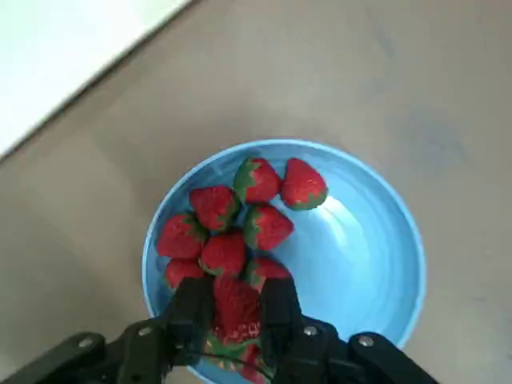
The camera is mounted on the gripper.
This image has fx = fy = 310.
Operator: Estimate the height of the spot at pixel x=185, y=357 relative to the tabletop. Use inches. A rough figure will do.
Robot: about 5 inches
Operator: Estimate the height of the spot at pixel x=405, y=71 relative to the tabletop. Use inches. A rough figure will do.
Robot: about 0 inches
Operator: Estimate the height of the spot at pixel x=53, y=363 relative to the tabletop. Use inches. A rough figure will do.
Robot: about 6 inches
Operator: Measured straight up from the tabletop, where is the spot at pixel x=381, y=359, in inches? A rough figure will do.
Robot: about 6 inches
